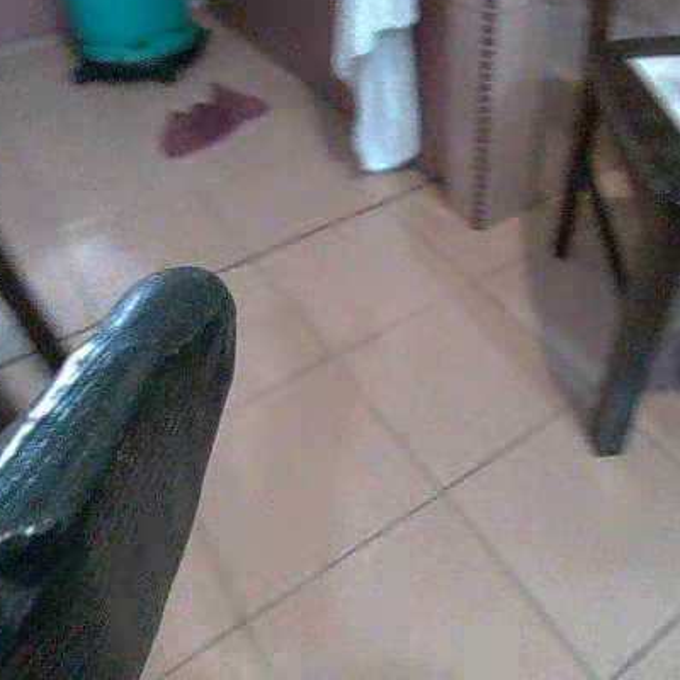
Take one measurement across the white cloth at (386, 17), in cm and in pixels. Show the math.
True span ≈ 13.5 cm
Edges: (337, 17), (419, 17)
Apparent span = 419 - 337 = 82 px
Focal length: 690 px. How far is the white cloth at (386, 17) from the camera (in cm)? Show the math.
Distance = focal length × true span / apparent span = 690 × 13.5 / 82 = 113.6 cm
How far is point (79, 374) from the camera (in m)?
0.07
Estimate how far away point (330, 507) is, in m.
0.86
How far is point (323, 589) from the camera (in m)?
0.80
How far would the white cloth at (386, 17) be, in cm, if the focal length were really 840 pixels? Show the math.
Distance = focal length × true span / apparent span = 840 × 13.5 / 82 = 138.3 cm
